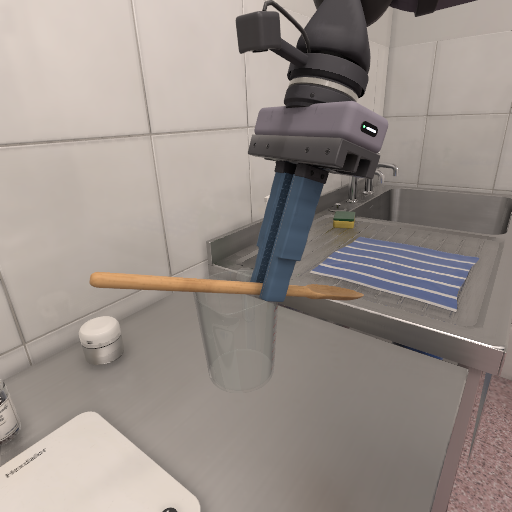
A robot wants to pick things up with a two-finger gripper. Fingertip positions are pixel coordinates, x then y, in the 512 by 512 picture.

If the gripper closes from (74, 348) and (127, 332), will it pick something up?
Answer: Yes

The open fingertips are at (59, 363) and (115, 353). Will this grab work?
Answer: No

